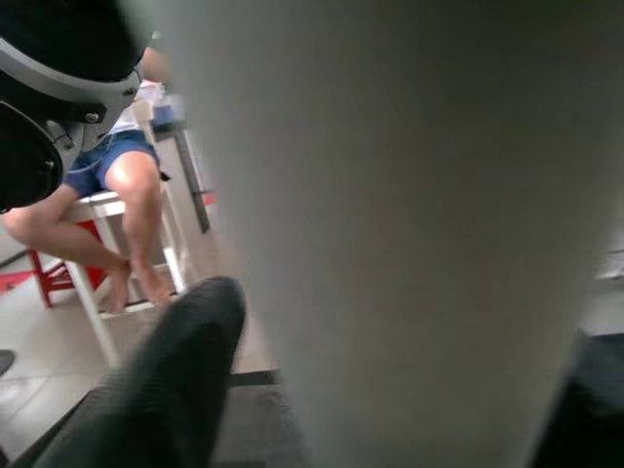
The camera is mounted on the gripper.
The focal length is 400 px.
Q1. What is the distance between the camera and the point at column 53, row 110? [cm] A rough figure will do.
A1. 16

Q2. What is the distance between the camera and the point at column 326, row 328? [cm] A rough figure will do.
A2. 5

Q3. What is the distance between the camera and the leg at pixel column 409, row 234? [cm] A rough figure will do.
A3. 5

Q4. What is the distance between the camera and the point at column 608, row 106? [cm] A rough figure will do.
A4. 4

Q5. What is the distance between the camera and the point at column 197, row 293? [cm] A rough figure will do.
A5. 8

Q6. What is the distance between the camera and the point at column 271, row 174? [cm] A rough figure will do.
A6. 5

